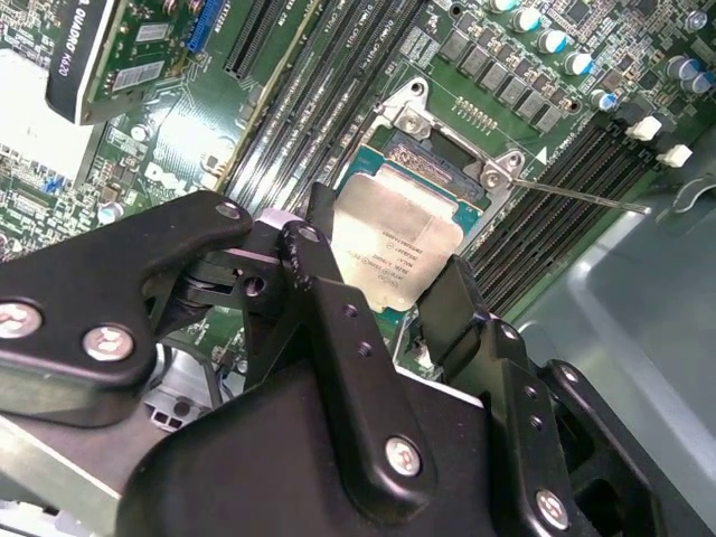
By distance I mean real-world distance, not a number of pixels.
Input: How far would I have to move to get from the spot at (21, 93) to the spot at (162, 20) in a straight line? Tell me briefly.
Output: Close to 90 millimetres.
Input: depth of the spot at (162, 20)
Answer in a sentence.
Output: I'd say 139 millimetres.
Input: If I'm looking through this camera, how far away is the spot at (226, 345)? Tell me briefly.
Output: 259 millimetres from the camera.
Input: Would the spot at (185, 294) be farther from the viewpoint than the spot at (21, 93)?
Output: No.
Input: If I drew a straight line from the spot at (510, 288) to the spot at (209, 93), how long would it be? Answer in a sentence.
Output: That's roughly 176 millimetres.
